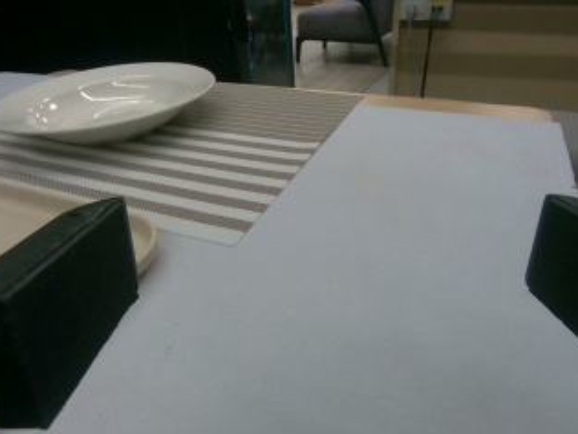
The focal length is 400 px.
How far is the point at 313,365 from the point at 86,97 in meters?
0.422

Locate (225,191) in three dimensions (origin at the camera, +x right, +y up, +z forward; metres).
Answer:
(-0.046, 0.019, 0.294)

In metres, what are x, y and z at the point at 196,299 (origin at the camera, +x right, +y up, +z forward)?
(-0.047, -0.042, 0.206)

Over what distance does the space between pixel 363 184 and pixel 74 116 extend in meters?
0.331

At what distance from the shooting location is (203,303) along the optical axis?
203 millimetres

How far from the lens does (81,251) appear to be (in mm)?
70

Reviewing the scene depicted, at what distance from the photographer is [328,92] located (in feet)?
1.560

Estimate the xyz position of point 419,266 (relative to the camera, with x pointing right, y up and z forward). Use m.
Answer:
(0.071, -0.027, 0.212)

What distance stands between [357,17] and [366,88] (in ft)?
1.937

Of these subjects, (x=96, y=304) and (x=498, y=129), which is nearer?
(x=96, y=304)

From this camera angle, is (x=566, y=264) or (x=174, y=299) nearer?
(x=566, y=264)

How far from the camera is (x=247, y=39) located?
5.381ft

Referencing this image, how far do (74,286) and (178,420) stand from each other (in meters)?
0.108

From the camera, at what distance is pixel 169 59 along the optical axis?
4.661 feet

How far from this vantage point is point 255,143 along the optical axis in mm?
361

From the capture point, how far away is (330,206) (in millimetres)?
269

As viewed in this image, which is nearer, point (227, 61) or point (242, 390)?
point (242, 390)

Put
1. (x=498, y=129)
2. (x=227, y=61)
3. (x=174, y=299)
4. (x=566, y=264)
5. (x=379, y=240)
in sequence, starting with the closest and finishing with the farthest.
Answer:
(x=566, y=264), (x=174, y=299), (x=379, y=240), (x=498, y=129), (x=227, y=61)

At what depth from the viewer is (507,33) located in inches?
50.59

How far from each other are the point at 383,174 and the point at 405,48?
133.2 cm

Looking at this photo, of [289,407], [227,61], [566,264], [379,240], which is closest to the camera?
[566,264]

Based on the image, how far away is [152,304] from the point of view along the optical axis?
0.205m

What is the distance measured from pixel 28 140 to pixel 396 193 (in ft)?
1.193
